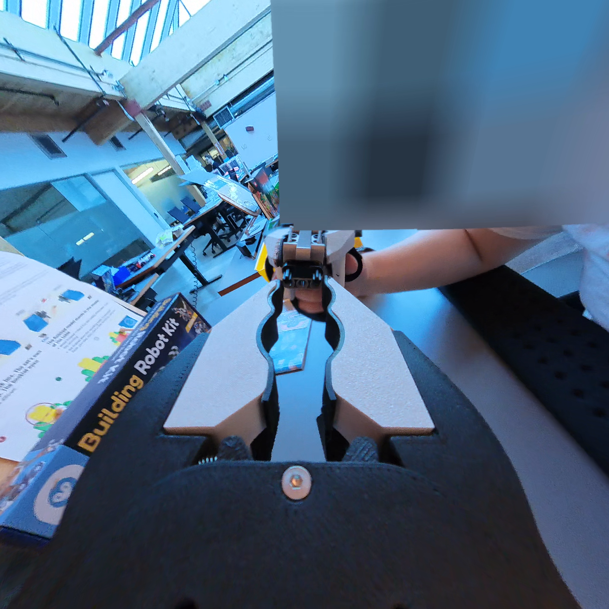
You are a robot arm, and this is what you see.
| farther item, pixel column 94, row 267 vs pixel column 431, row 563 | Pixel column 94, row 267 |
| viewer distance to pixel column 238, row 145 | 3.59 m |
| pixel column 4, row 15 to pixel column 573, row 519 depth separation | 3.20 m |
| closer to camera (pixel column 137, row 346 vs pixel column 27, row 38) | Pixel column 137, row 346 |
